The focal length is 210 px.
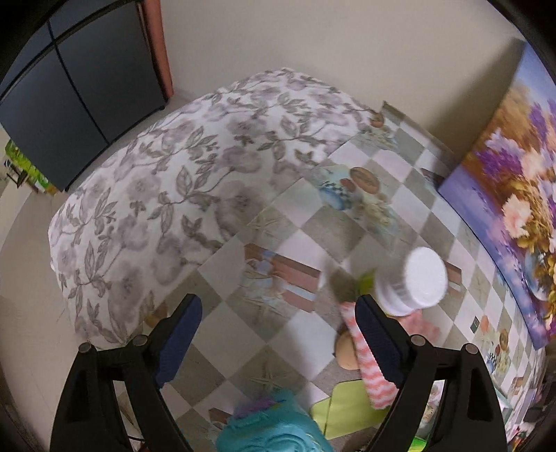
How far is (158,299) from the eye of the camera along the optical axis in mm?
220

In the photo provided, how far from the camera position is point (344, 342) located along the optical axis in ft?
0.665

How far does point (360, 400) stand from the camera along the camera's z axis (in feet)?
0.600

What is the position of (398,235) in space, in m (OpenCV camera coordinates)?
(0.170, -0.005, 0.263)

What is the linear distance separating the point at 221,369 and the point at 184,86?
1.333 m

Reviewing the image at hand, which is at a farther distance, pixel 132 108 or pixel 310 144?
pixel 132 108

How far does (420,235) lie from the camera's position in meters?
0.264

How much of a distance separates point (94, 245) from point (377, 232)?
0.419 metres

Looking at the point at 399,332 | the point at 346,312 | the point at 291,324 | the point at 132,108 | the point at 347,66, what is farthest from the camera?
the point at 132,108

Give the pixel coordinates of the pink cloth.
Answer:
(374, 369)

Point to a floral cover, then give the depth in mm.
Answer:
(167, 188), 277 mm

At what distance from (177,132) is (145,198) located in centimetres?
14.3

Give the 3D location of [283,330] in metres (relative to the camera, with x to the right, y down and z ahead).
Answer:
(0.007, 0.099, 0.216)

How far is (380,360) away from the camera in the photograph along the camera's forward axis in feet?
0.251

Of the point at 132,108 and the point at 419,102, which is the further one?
the point at 132,108

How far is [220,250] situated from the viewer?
0.809ft

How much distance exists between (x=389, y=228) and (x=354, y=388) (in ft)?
0.699

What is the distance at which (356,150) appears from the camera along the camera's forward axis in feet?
1.044

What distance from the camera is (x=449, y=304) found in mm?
225
